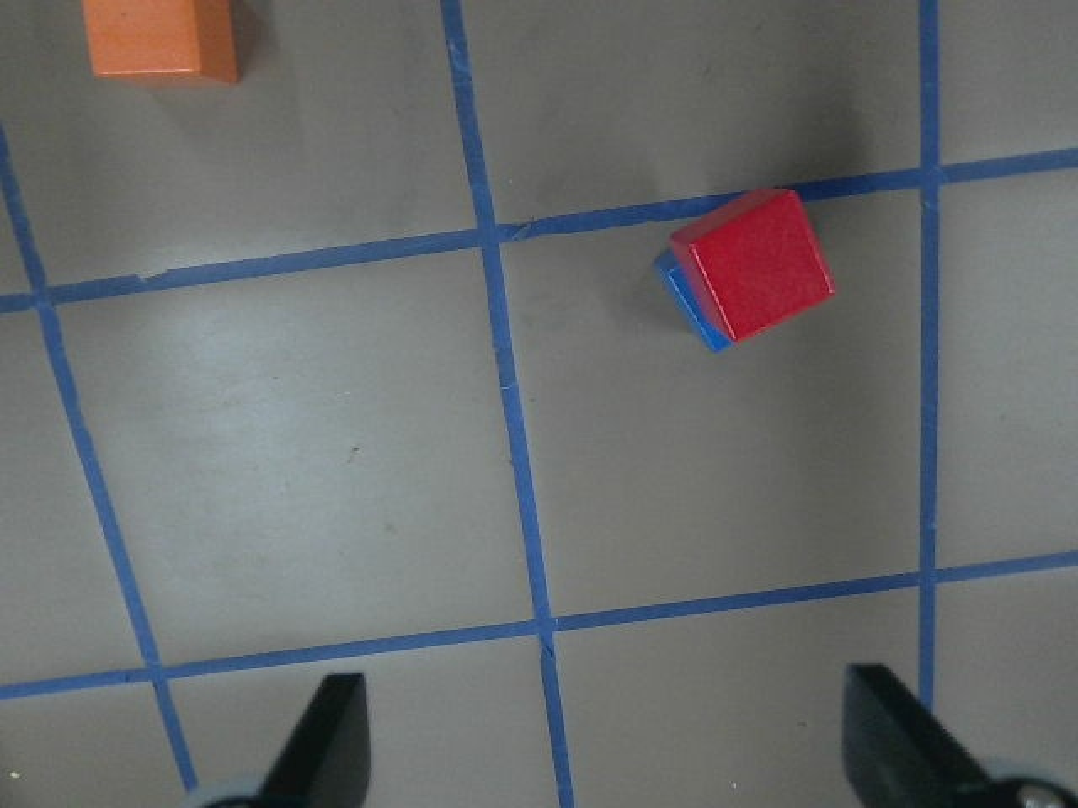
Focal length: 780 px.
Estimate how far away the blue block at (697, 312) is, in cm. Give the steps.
Actual span ≈ 5.7 cm
Endpoints: (660, 256), (721, 349)
Span in the image = √((721 - 660)² + (349 - 256)²) = 111 px
Distance = focal length × actual span / span in the image = 780 × 5.7 / 111 = 40.1 cm
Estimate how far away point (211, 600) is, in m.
0.476
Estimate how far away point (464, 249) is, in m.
0.422
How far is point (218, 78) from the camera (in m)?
0.370
